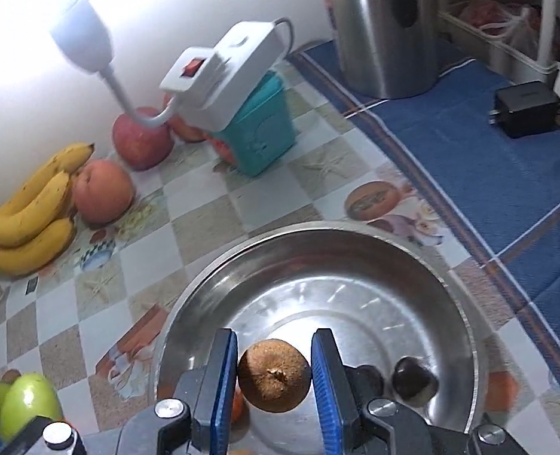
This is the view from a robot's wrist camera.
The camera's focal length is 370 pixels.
Prompt: Tell me whether the spot at (438, 273) is closer to the camera than the spot at (91, 204). (Y/N)
Response: Y

Prompt: Estimate how far the spot at (354, 294) lies from the spot at (438, 273) in the physical scene. (Unit: cm)
Response: 6.9cm

Prompt: Is it the spot at (116, 156) or the spot at (161, 373) that's closer to the camera?
Response: The spot at (161, 373)

Prompt: Camera distance of the spot at (453, 54) (cm)?
Response: 41.6cm

Prompt: What distance separates the spot at (306, 43) from the camera (cm)?
Response: 50.2cm

Prompt: From where this photo was taken, how far away is the spot at (354, 294) (cm)?
Response: 27.5cm

